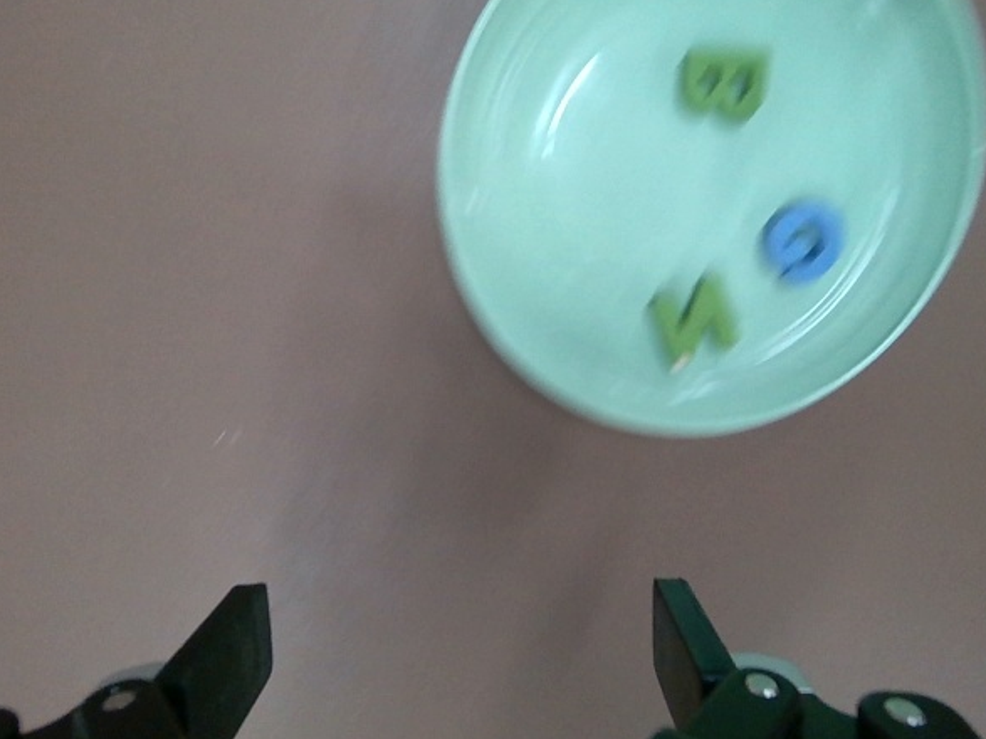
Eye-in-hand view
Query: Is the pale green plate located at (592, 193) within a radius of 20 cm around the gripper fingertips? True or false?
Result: True.
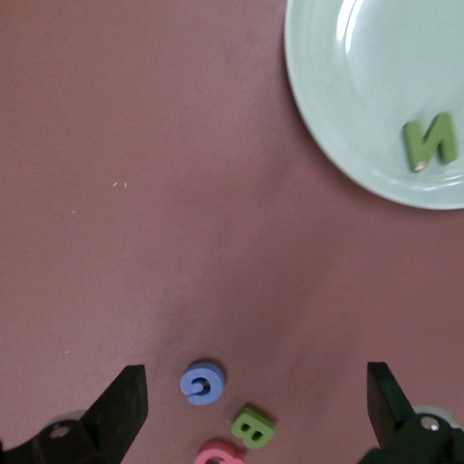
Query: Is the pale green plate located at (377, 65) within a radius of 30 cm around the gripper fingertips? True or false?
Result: True.
